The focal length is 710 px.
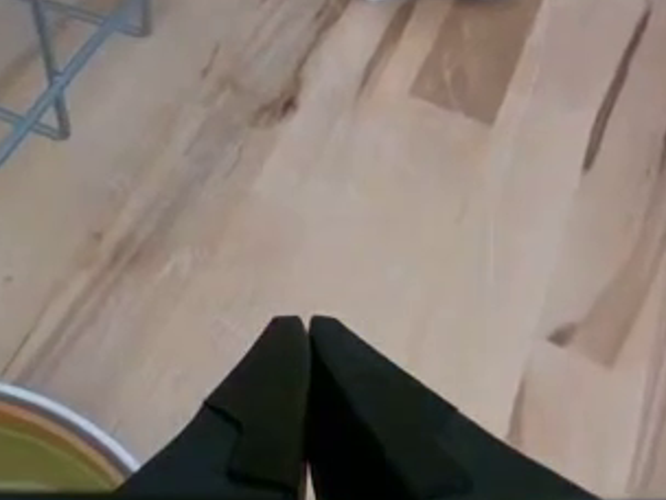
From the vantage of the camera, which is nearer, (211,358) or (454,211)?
(211,358)

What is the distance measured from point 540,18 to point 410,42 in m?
0.080

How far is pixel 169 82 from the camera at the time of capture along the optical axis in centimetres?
34.9

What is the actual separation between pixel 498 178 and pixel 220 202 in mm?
131

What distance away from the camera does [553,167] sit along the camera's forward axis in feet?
1.163

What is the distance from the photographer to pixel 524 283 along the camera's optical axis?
315 mm

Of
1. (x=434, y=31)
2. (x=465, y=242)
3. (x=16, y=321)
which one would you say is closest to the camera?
(x=16, y=321)

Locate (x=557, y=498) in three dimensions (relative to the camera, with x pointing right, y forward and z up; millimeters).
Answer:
(18, 61, -20)

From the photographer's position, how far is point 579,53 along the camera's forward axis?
15.86 inches

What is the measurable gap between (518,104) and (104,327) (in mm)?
234

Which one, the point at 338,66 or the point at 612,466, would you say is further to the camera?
the point at 338,66

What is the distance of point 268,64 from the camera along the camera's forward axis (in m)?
0.366

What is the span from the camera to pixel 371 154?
1.122ft

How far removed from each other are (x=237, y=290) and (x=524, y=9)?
246 mm

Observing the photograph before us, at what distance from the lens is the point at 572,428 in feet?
0.928

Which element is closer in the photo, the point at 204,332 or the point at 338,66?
the point at 204,332

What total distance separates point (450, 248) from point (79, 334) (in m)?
0.161

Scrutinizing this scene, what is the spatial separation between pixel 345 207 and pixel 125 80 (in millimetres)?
129

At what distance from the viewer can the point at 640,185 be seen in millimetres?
356

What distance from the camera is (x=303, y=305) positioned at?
0.958 ft

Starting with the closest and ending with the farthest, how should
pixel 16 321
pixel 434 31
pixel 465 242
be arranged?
1. pixel 16 321
2. pixel 465 242
3. pixel 434 31

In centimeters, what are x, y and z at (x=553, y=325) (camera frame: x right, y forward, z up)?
(8.7, 30.6, -3.0)

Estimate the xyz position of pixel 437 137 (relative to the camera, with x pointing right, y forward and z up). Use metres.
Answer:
(0.048, 0.354, 0.055)
